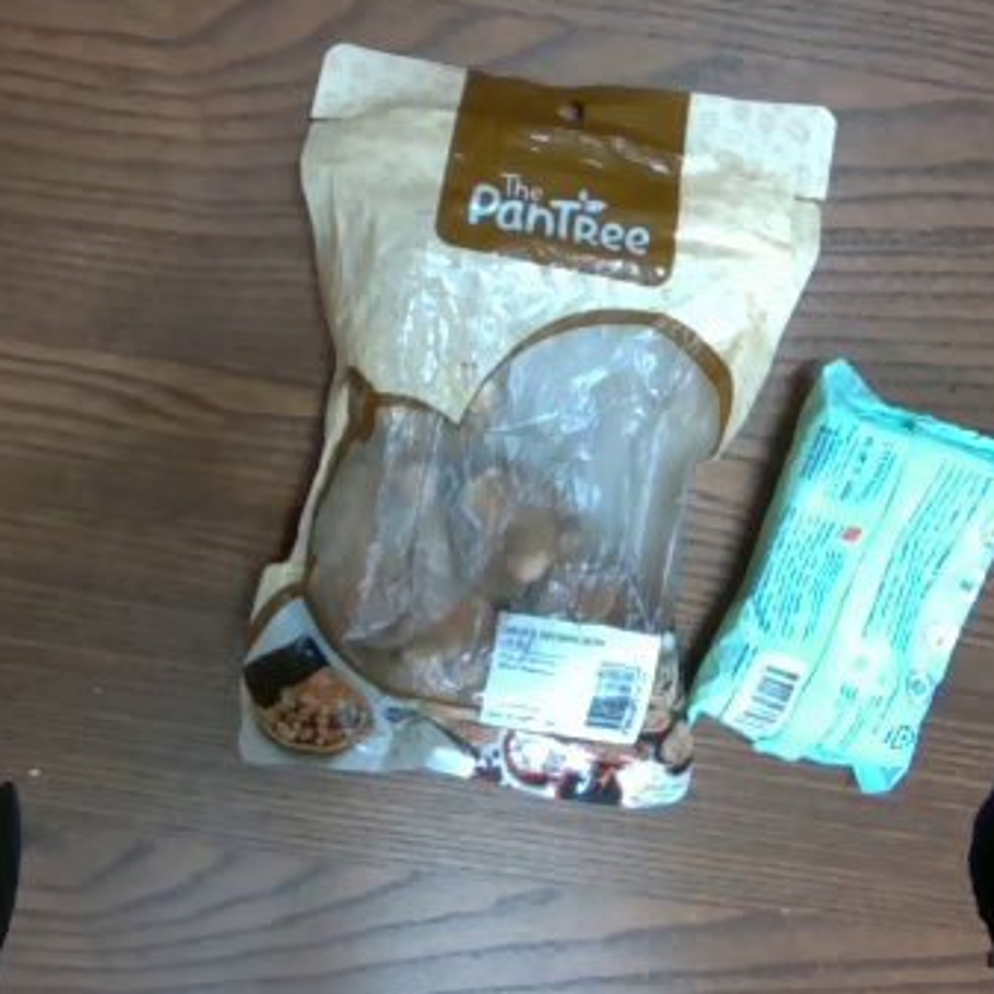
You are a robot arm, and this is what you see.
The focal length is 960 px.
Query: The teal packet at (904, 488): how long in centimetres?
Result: 11.8cm
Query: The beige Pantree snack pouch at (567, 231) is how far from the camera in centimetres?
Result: 28.0cm
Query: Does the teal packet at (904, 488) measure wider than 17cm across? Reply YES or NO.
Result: NO
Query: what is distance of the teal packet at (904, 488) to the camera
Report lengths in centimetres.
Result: 29.2cm
